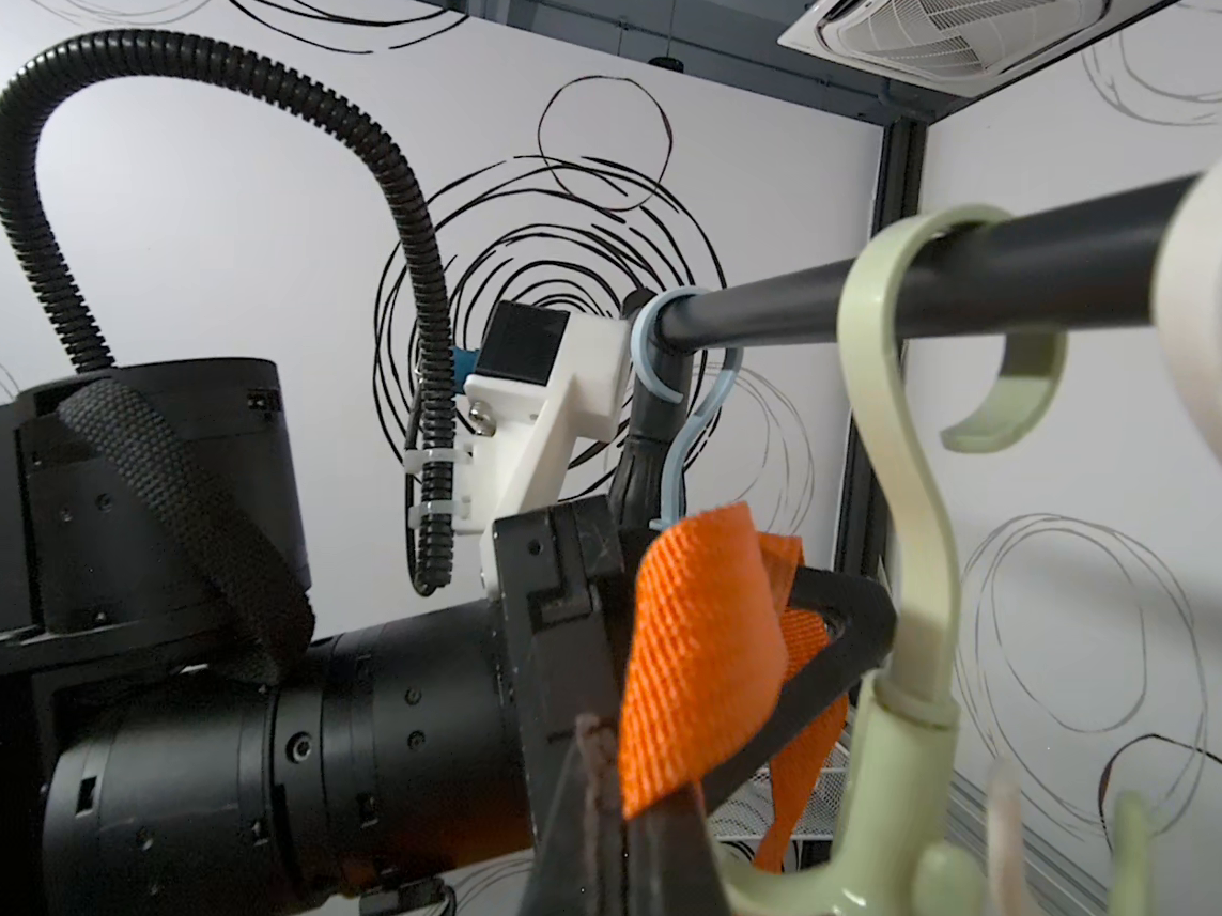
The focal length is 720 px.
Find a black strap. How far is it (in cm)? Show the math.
Pixel: (106, 408)
Opposite edges: (86, 386), (307, 648)
Apparent size = sqrt((307 - 86)^2 + (648 - 386)^2) = 343 px
Physical size ≈ 7.5 cm
Distance from the camera = focal length * physical size / apparent size = 720 * 7.5 / 343 = 15.7 cm
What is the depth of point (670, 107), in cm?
65.5
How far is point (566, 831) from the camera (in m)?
0.074
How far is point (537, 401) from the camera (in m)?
0.214
